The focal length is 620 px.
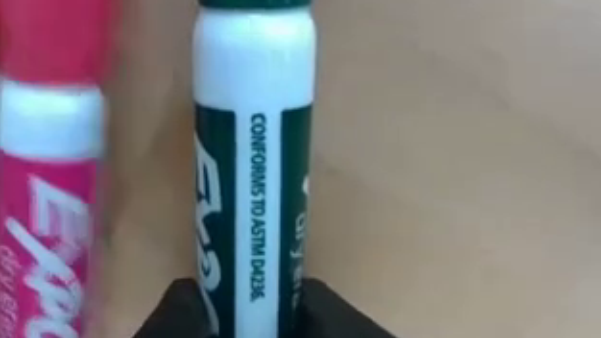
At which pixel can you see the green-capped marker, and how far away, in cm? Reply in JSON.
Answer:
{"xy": [252, 154], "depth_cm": 8.4}

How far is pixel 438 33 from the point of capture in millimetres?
95

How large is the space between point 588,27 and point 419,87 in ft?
0.076

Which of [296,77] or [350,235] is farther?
[350,235]

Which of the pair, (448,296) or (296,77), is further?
(448,296)

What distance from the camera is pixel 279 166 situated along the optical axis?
0.086 m

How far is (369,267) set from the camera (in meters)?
0.108

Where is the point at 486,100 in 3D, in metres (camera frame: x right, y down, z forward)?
(0.027, -0.010, 0.098)

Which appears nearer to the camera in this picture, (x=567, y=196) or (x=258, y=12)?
(x=258, y=12)

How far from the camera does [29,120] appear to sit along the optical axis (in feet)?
0.284

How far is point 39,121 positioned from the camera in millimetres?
87

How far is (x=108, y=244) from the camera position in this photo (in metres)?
0.109

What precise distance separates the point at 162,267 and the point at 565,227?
0.216 feet

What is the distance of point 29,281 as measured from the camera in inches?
3.74

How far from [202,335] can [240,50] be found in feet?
0.126

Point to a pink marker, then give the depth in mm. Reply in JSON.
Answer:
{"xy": [47, 154], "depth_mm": 88}

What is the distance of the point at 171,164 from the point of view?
0.103m

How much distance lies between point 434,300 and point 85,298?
0.059 meters

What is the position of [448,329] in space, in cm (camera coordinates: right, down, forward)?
(2.5, 2.7, 11.0)
